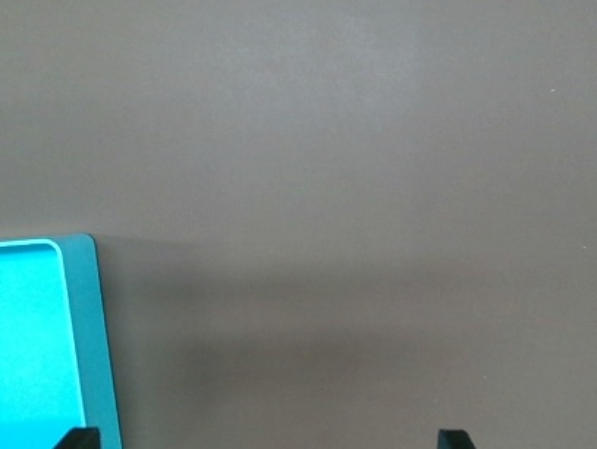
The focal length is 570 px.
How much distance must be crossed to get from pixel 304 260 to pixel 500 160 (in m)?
0.225

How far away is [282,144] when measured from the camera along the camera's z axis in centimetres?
57.2

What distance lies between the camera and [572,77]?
56.2cm

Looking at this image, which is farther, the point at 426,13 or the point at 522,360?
the point at 522,360

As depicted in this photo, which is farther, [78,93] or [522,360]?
[522,360]

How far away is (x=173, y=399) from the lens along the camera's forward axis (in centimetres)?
61.0

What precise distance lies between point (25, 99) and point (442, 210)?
433mm

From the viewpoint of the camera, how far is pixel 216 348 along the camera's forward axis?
0.602 m

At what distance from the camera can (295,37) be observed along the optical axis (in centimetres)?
55.7

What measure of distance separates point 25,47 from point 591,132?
22.49 inches

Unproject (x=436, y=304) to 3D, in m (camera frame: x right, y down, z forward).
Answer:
(0.145, 0.084, 0.595)

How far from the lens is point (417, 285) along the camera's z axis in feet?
1.943

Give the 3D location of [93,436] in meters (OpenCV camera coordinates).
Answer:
(-0.053, 0.055, 0.146)

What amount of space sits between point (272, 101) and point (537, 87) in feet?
0.873

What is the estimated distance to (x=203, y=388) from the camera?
60.8cm

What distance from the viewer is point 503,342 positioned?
0.601m

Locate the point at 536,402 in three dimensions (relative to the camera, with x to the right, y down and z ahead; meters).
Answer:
(0.259, 0.194, 0.610)

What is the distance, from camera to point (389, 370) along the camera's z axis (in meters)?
0.605

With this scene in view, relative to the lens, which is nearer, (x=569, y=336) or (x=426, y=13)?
(x=426, y=13)

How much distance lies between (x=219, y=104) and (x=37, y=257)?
244 millimetres

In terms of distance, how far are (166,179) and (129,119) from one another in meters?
0.069
